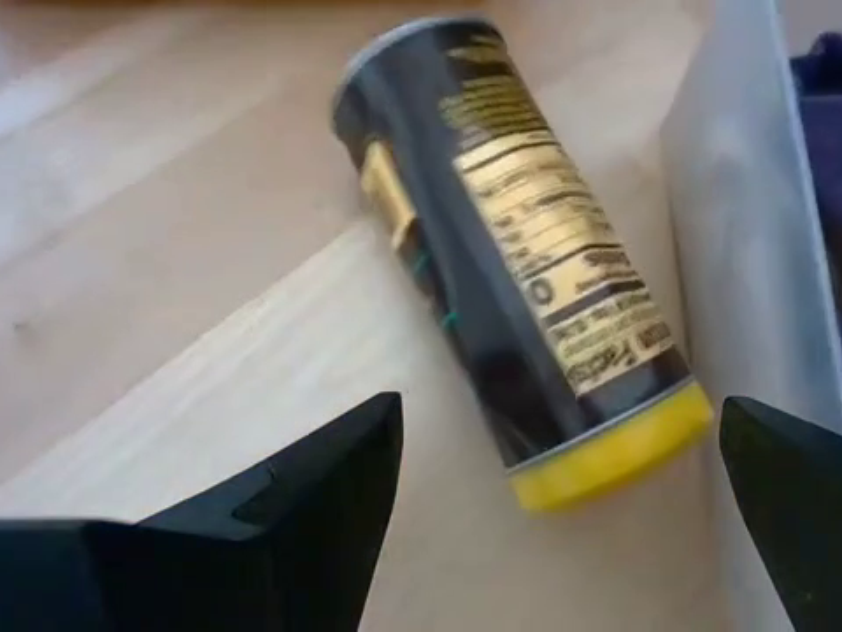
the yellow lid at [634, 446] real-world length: 45 mm
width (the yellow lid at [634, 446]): 11 mm
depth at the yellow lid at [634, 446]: 113 mm
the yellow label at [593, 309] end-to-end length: 58 mm
